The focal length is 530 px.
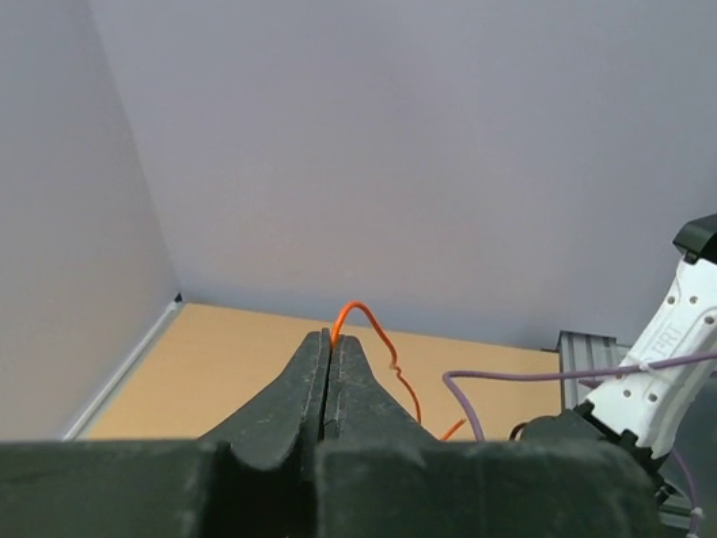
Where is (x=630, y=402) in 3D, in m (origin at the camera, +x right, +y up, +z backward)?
(0.250, -0.123, -0.483)

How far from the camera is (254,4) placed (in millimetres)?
718

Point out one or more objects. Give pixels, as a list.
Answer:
- orange-red wire (375, 326)

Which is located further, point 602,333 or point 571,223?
point 602,333

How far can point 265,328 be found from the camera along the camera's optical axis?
3.252 ft

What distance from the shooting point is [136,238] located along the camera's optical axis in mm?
934

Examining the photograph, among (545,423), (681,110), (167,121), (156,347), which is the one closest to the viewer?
(545,423)

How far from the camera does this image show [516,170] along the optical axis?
762mm

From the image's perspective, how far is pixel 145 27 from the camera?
77.5cm

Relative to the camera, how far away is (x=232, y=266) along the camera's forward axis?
3.299 feet

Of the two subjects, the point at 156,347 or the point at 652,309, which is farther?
the point at 156,347

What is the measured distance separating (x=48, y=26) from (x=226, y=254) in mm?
444

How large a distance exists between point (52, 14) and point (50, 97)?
106mm

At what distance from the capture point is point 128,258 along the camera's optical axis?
919mm

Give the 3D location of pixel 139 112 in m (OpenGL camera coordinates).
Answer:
(-0.355, 0.254, -0.860)

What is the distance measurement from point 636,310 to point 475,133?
0.392 meters

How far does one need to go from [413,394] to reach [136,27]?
0.677m

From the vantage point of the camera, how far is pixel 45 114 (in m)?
0.711
